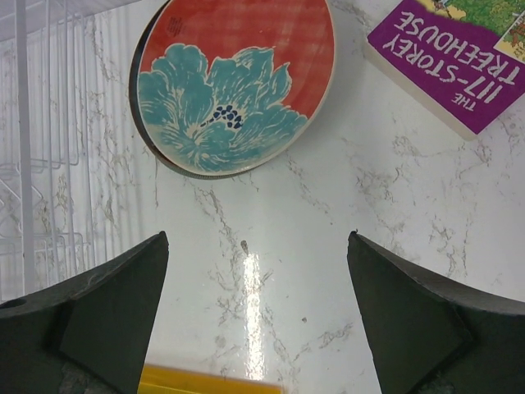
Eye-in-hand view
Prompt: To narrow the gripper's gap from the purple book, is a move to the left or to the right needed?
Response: Right.

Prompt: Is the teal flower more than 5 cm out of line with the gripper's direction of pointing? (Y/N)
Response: Y.

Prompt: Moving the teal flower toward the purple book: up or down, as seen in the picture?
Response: Up.

